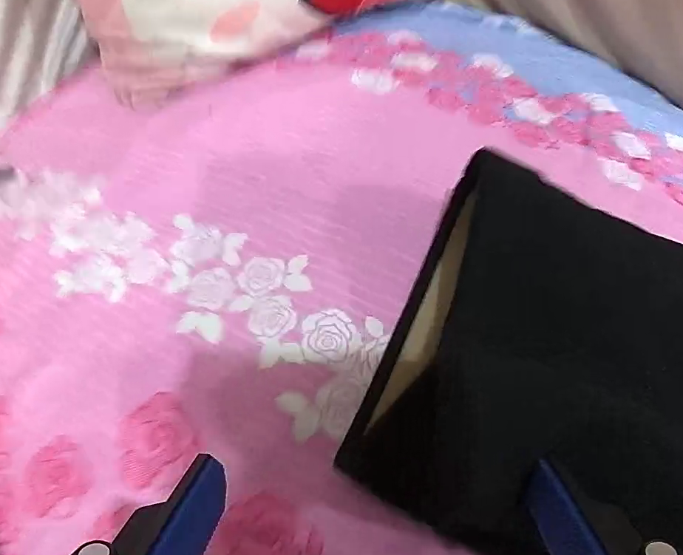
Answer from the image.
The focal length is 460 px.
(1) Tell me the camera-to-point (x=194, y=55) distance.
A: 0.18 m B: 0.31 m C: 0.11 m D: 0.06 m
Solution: B: 0.31 m
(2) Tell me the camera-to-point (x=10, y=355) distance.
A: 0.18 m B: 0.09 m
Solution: A: 0.18 m
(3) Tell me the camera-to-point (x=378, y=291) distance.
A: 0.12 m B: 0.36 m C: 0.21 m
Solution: C: 0.21 m
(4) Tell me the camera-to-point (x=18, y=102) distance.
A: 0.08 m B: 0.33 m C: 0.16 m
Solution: B: 0.33 m
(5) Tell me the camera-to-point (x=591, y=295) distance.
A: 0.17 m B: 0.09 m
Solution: A: 0.17 m
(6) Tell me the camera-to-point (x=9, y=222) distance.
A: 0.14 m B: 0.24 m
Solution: B: 0.24 m
